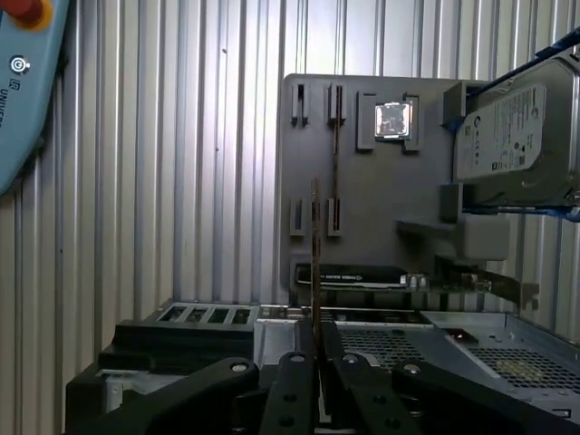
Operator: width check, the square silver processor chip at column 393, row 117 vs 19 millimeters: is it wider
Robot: Yep
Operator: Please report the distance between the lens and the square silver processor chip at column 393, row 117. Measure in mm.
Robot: Roughly 345 millimeters.
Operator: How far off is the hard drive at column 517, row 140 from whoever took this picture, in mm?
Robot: The camera is 262 millimeters from the hard drive at column 517, row 140.
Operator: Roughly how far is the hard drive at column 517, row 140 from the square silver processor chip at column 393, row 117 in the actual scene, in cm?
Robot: Straight line: 11.5 centimeters.
